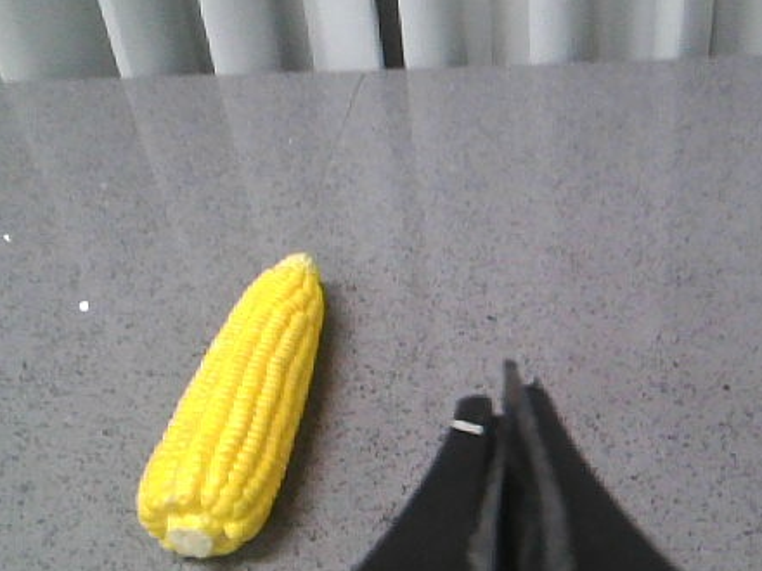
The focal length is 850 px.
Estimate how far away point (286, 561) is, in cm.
34.0
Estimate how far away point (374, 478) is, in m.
0.37
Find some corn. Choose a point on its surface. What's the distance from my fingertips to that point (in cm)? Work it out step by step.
Where the fingertips would meet: pixel (513, 459), depth ≈ 11.7 cm
Corn: pixel (210, 483), depth ≈ 32.1 cm
Ahead = object depth - fingertip depth = 32.1 - 11.7 = 20.4 cm
Right of the fingertips ≈ -10.8 cm
Down from the fingertips ≈ 6.5 cm
Straight-line distance = sqrt(ahead^2 + right^2 + down^2) = sqrt(20.4^2 + (-10.8)^2 + 6.5^2) = 24.0 cm
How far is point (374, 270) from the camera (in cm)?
50.4
